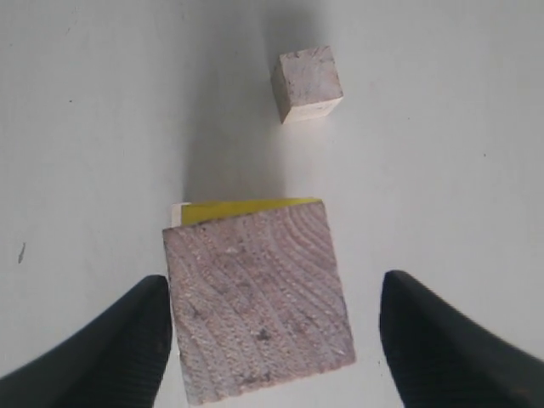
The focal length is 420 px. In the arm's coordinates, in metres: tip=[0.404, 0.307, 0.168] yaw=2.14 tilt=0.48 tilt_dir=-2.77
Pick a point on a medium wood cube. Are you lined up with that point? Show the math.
Medium wood cube: at (259, 306)
Where the gripper would land: (275, 306)
Error right in the picture ≈ -0.006 m
Error up in the picture ≈ 0.000 m
Picture right, in the arm's axes = (cos(yaw), sin(yaw)) = (cos(2.14), sin(2.14)) = (-0.539, 0.842)
Picture up, in the arm's axes = (-sin(yaw), cos(yaw)) = (-0.842, -0.539)
Move = error right · picture right + error up · picture up = -0.006 · (-0.539, 0.842) + 0.000 · (-0.842, -0.539) = (0.003, -0.005) m
Target = tip + move = (0.404, 0.307) + (0.003, -0.005) = (0.407, 0.302) m
Distance to move = √(0.003² + (-0.005)²) = 0.006 m
Lined up (within 0.02 m)? 0.006 < 0.02, so yes
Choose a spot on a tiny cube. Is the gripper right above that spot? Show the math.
Tiny cube: at (307, 88)
Where the gripper would land: (275, 306)
Error right in the picture ≈ 0.041 m
Error up in the picture ≈ 0.122 m
Picture right, in the arm's axes = (cos(yaw), sin(yaw)) = (cos(2.14), sin(2.14)) = (-0.539, 0.842)
Picture up, in the arm's axes = (-sin(yaw), cos(yaw)) = (-0.842, -0.539)
Move = error right · picture right + error up · picture up = 0.041 · (-0.539, 0.842) + 0.122 · (-0.842, -0.539) = (-0.125, -0.031) m
Target = tip + move = (0.404, 0.307) + (-0.125, -0.031) = (0.279, 0.276) m
Distance to move = √((-0.125)² + (-0.031)²) = 0.129 m
Lined up (within 0.02 m)? 0.129 ≥ 0.02, so no
